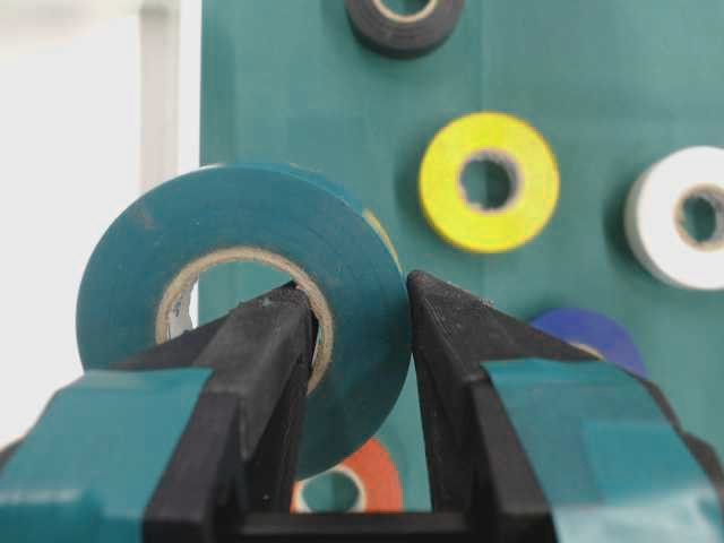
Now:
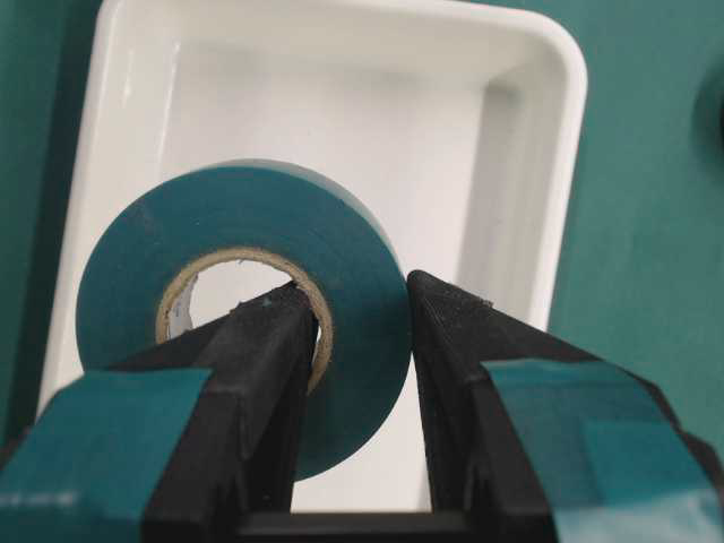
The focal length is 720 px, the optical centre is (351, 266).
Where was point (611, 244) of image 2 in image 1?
[270, 128]
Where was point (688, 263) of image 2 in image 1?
[338, 134]
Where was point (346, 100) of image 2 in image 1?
[19, 36]
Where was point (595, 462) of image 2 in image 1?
on the gripper
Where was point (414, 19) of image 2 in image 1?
out of view
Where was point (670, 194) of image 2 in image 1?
[313, 77]
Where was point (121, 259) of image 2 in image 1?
moved
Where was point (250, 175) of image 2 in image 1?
moved
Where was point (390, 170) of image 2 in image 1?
[67, 91]
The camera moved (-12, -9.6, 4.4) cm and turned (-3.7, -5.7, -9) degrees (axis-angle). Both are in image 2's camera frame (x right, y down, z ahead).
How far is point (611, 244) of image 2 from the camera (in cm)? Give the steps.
In image 1: (270, 128)
Lens distortion: small
Without the rotation = (270, 128) rotated by (3.7, 5.7, 9) degrees = (367, 75)
Shift in x = 367 - 611 = -244 px
Pixels from centre = 367 - 351 = 16 px
Depth = (focal length * move right - pixels from centre * move ahead) / shift = (720 * (-12) - 16 * 4.4) / (-244) = (-8640 - 70.4) / (-244) = -8710.4 / (-244) = 35.7 cm
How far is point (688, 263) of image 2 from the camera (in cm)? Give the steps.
In image 1: (338, 134)
Lens distortion: small
Without the rotation = (338, 134) rotated by (3.7, 5.7, 9) degrees = (435, 90)
Shift in x = 435 - 688 = -253 px
Pixels from centre = 435 - 351 = 84 px
Depth = (focal length * move right - pixels from centre * move ahead) / shift = (720 * (-12) - 84 * 4.4) / (-253) = (-8640 - 369.6) / (-253) = -9009.6 / (-253) = 35.6 cm
